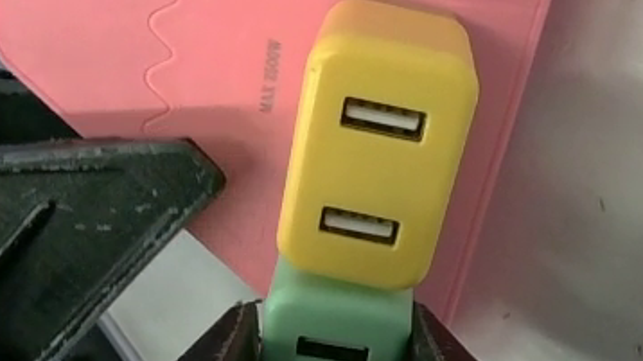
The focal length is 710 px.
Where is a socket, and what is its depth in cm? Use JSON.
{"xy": [164, 20], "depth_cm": 14.1}
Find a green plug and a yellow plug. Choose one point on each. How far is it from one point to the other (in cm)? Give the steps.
Green plug: at (334, 338), depth ~ 12.5 cm
Yellow plug: at (387, 105), depth ~ 11.4 cm
Gap in the image plane ~ 4.0 cm
Depth gap = 12.5 - 11.4 = 1.1 cm
Distance = sqrt(gap in the image plane**2 + depth gap**2) = sqrt(4.0**2 + 1.1**2) = 4.1 cm
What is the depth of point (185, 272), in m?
0.330
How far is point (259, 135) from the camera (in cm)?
14.8
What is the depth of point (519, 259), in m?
0.176
